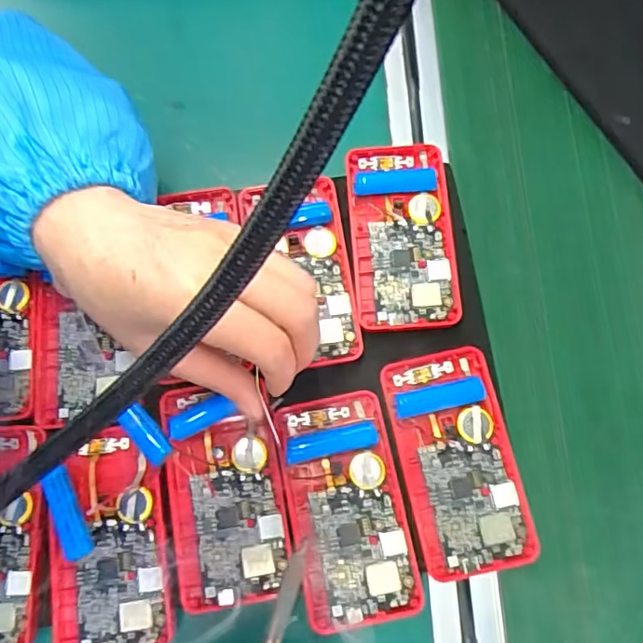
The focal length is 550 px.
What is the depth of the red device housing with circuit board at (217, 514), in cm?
31.0
